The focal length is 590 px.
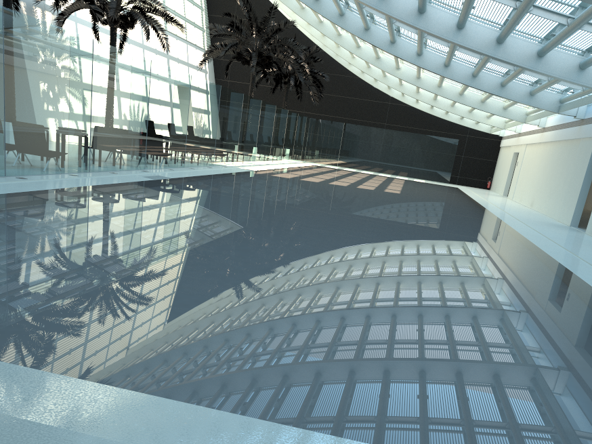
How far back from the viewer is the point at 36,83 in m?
11.3

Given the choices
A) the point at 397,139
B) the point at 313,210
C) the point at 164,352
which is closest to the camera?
the point at 164,352

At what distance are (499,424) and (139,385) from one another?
2.07m

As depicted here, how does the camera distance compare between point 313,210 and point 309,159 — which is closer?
point 313,210

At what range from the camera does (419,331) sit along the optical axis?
16.2 feet

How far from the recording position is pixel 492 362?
4.41 m

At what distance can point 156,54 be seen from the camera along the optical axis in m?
32.2

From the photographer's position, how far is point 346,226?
436 inches

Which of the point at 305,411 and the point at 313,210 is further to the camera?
the point at 313,210

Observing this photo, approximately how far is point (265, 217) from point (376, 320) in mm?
5755

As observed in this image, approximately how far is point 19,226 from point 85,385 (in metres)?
4.44

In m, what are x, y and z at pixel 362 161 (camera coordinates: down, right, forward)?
(-3.68, 4.15, 38.82)

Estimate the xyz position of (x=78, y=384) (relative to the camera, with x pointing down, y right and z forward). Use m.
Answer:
(0.84, -1.16, 3.02)

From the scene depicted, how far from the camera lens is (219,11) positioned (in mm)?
40924

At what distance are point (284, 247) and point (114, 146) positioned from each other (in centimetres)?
783

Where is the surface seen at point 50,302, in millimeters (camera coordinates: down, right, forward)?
(584, -1811, 4305)

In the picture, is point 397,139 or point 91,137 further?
point 397,139

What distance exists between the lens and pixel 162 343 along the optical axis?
3806 millimetres

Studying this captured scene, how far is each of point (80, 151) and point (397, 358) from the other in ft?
34.5

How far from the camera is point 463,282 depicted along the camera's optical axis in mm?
7415

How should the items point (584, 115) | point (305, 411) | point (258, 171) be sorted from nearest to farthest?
point (305, 411) < point (584, 115) < point (258, 171)

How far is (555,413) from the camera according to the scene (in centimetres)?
358

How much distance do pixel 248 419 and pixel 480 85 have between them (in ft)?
63.8
